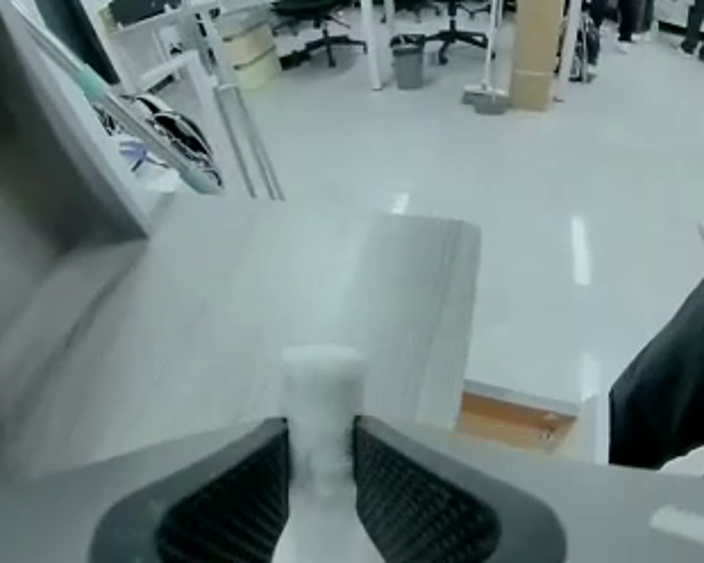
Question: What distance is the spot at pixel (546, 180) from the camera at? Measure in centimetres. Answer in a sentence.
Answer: The camera is 141 centimetres from the spot at pixel (546, 180).

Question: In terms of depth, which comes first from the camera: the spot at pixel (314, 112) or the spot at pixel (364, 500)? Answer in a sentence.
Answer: The spot at pixel (364, 500) is nearer.

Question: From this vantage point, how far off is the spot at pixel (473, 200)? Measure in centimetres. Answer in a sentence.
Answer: Its depth is about 140 centimetres.

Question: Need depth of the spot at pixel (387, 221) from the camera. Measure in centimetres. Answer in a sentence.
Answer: The camera is 29 centimetres from the spot at pixel (387, 221).

